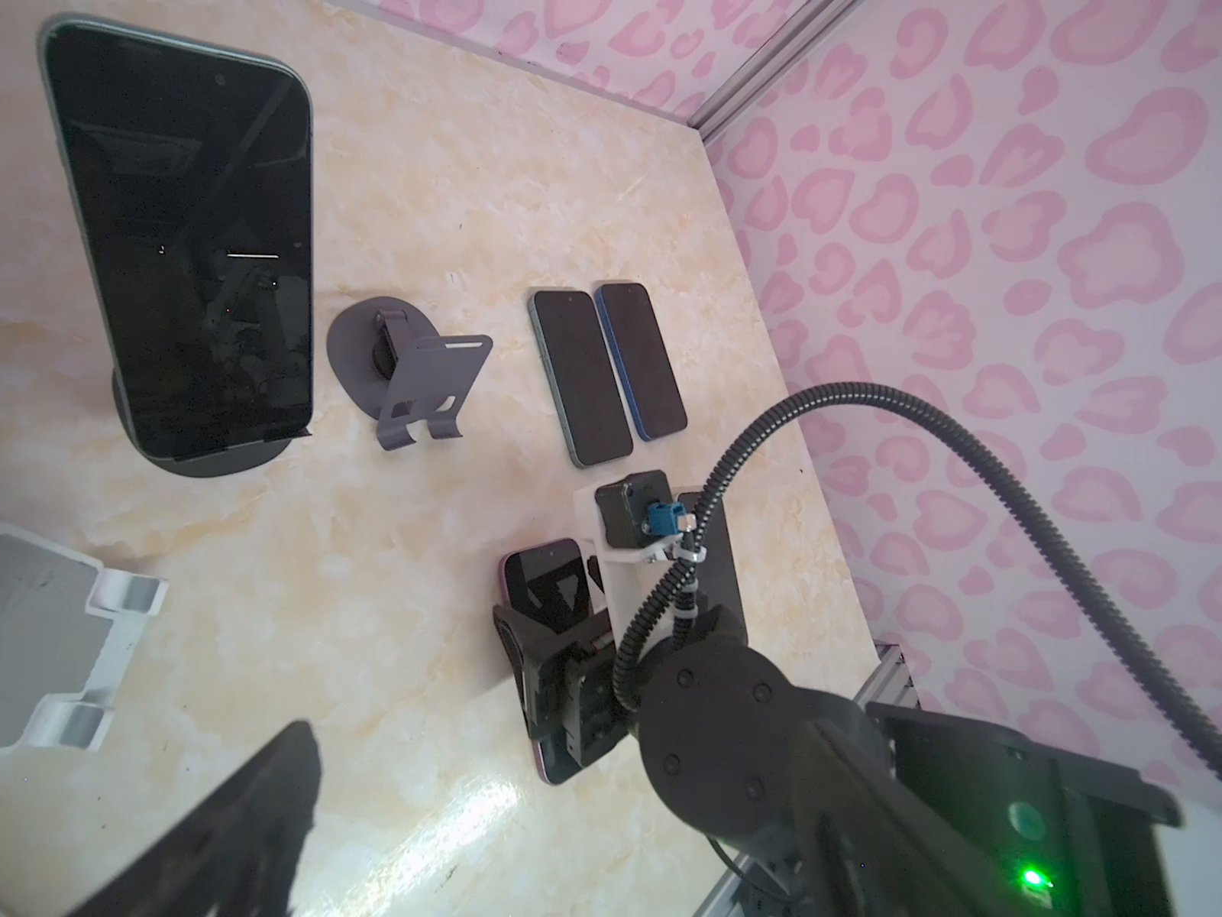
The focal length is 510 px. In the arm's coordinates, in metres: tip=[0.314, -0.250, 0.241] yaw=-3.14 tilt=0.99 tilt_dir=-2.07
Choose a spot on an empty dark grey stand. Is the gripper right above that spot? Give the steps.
Empty dark grey stand: at (410, 372)
Spot straight below the gripper: (286, 697)
Gap right in the image: about 0.026 m
Gap up in the image: about 0.160 m
Image right, in the arm's axes = (cos(yaw), sin(yaw)) = (cos(-3.14), sin(-3.14)) = (-1.000, -0.002)
Image up, in the arm's axes = (-sin(yaw), cos(yaw)) = (0.002, -1.000)
Move = gap right * image right + gap up * image up = 0.026 * (-1.000, -0.002) + 0.160 * (0.002, -1.000) = (-0.026, -0.160) m
Goal = tip + move = (0.314, -0.250) + (-0.026, -0.160) = (0.288, -0.410) m
Distance to move = sqrt((-0.026)^2 + (-0.160)^2) = 0.162 m
Lined up (within 0.02 m)? 0.162 >= 0.02, so no
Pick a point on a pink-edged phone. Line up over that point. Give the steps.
Pink-edged phone: at (541, 583)
Spot straight below the gripper: (286, 697)
Gap right in the image: about 0.151 m
Gap up in the image: about 0.064 m
Image right, in the arm's axes = (cos(yaw), sin(yaw)) = (cos(-3.14), sin(-3.14)) = (-1.000, -0.002)
Image up, in the arm's axes = (-sin(yaw), cos(yaw)) = (0.002, -1.000)
Move = gap right * image right + gap up * image up = 0.151 * (-1.000, -0.002) + 0.064 * (0.002, -1.000) = (-0.151, -0.064) m
Goal = tip + move = (0.314, -0.250) + (-0.151, -0.064) = (0.163, -0.314) m
Distance to move = sqrt((-0.151)^2 + (-0.064)^2) = 0.164 m
Lined up already (within 0.02 m)? 0.164 >= 0.02, so no
